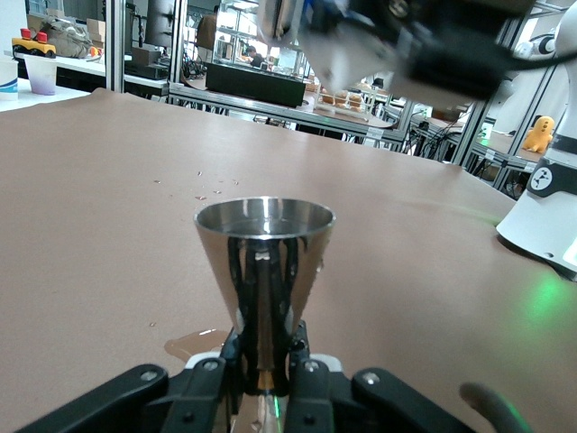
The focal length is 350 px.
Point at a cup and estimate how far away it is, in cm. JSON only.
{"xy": [41, 68], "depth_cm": 91.8}
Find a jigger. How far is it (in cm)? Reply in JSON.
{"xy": [263, 243], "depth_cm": 9.5}
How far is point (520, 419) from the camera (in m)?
0.255
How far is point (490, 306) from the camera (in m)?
0.397
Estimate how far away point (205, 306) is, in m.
0.298
